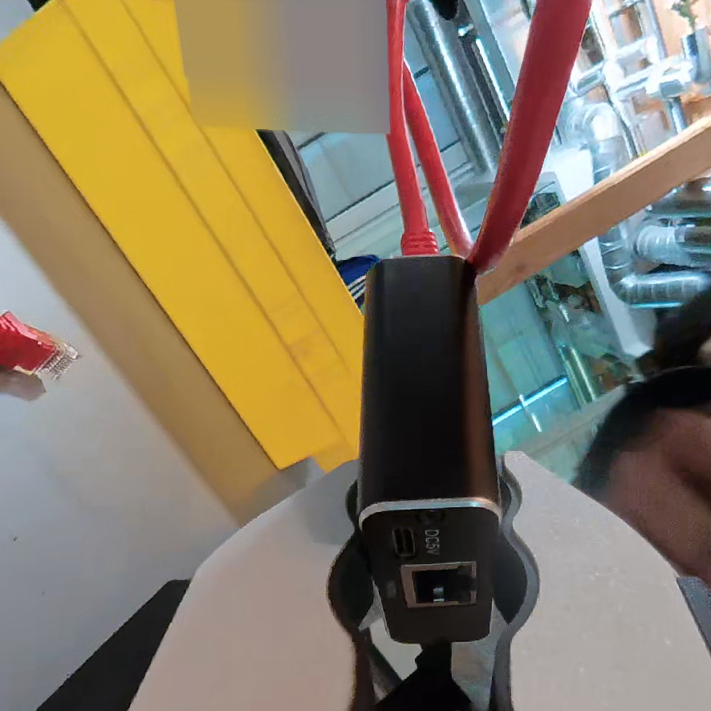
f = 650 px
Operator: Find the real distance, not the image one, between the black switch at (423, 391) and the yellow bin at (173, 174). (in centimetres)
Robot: 33.8 cm.
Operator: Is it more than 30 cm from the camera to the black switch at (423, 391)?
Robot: No.
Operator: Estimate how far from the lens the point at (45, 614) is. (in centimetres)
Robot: 15.0 cm.
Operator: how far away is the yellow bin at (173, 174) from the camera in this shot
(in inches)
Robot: 16.1 in.
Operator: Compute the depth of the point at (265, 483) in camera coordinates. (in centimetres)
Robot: 39.6 cm.
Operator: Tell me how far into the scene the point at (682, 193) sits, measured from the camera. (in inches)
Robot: 124.3 in.
